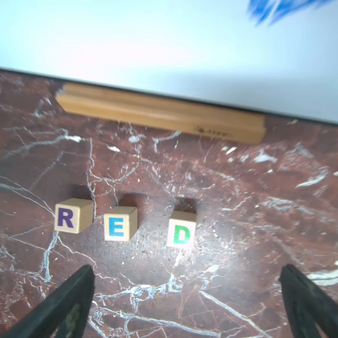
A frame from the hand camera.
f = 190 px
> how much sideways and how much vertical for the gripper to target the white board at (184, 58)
Left 0.3cm and up 9.1cm
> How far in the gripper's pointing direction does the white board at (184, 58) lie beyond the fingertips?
9.4cm
